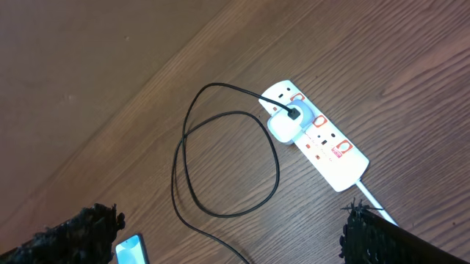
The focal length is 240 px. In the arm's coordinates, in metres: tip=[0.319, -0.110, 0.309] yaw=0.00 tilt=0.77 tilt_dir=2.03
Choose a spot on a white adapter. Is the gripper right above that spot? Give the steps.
White adapter: at (338, 160)
Spot straight below the gripper: (314, 197)
Error right in the picture ≈ 0.042 m
Error up in the picture ≈ 0.055 m
Picture right, in the arm's axes = (cos(yaw), sin(yaw)) = (cos(0.00), sin(0.00)) = (1.000, 0.000)
Picture up, in the arm's axes = (-sin(yaw), cos(yaw)) = (0.000, 1.000)
Move = error right × picture right + error up × picture up = 0.042 × (1.000, 0.000) + 0.055 × (0.000, 1.000) = (0.042, 0.055) m
Target = tip + move = (0.319, -0.110) + (0.042, 0.055) = (0.361, -0.055) m
Length of the move = √(0.042² + 0.055²) = 0.069 m
Lined up (within 0.02 m)? 0.069 ≥ 0.02, so no
